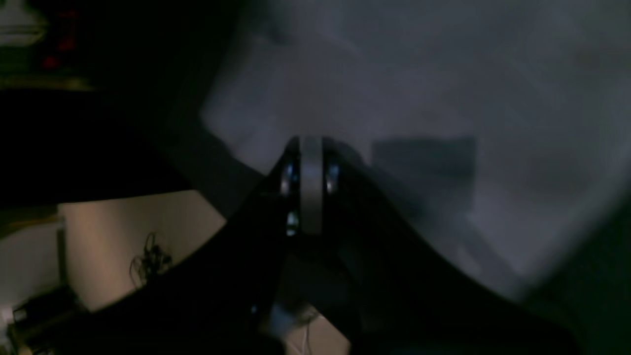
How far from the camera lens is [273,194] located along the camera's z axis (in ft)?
0.26

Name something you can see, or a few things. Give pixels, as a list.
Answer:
- blurred grey T-shirt (419, 74)

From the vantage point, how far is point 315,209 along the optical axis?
90mm

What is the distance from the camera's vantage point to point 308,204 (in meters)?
0.09

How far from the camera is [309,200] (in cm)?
9.0
